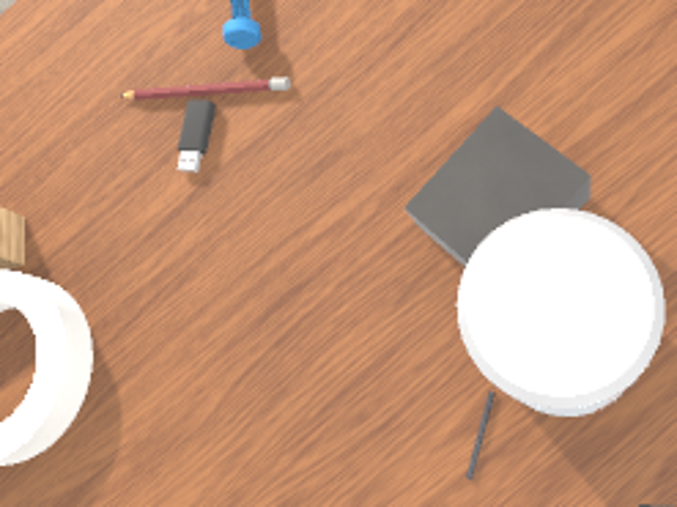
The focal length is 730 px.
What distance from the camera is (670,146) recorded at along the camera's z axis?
36.6cm

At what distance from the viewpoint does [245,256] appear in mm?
427

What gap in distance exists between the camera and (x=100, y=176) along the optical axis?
0.473 m

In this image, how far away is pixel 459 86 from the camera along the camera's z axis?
411 millimetres

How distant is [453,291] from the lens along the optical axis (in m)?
0.384

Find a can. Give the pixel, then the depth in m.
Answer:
(560, 311), 0.258 m

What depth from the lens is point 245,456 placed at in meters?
0.399

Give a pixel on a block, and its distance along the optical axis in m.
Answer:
(494,184), 0.355 m

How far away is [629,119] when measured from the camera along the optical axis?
1.234ft

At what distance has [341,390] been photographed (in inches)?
15.37
